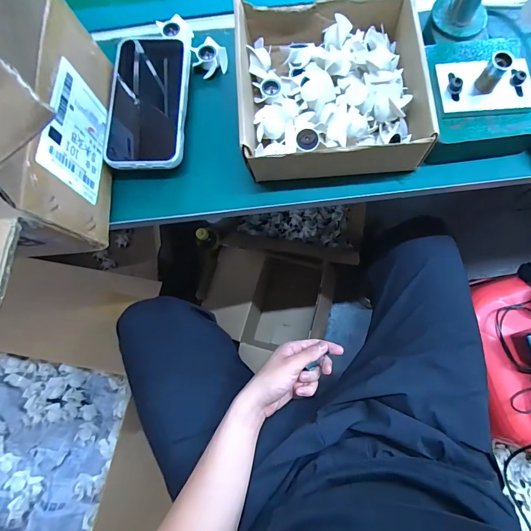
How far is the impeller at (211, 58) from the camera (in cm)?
40.9
